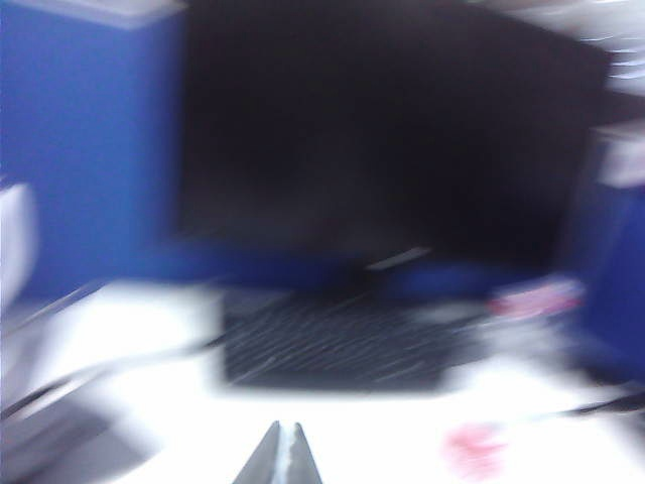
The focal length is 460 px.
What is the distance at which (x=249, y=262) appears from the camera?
0.680 m

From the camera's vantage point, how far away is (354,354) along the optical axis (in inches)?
22.07

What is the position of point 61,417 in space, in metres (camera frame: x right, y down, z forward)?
(-0.237, 0.154, 0.404)

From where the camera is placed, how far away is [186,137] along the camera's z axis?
45.7cm

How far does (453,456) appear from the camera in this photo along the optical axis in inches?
18.76

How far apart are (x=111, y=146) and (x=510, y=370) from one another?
1.992 feet

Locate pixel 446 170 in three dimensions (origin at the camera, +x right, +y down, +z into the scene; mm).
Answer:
(146, -91, 575)

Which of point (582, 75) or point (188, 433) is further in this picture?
point (582, 75)

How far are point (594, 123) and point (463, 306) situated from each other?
1.193ft

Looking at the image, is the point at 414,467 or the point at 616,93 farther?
the point at 616,93

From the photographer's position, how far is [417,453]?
1.539ft

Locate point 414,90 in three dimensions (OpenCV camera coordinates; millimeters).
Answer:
(94, -172, 517)

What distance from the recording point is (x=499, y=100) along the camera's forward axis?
1.839 feet

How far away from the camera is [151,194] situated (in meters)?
0.589

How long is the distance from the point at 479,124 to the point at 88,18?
0.459 meters

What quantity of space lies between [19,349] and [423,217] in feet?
1.631

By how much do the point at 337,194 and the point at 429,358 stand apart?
0.243 metres

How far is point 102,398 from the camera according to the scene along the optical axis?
17.35 inches

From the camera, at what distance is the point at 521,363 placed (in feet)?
2.230

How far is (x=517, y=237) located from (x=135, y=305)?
539mm

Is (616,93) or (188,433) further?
(616,93)
